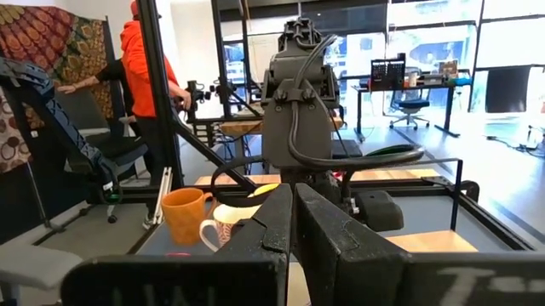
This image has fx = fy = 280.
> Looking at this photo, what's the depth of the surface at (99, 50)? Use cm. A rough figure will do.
347
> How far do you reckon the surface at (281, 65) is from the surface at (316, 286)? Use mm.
262
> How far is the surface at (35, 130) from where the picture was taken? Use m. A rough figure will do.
2.52
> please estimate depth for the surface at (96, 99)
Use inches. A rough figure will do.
126
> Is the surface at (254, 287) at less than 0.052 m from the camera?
yes
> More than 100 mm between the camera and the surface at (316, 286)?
no
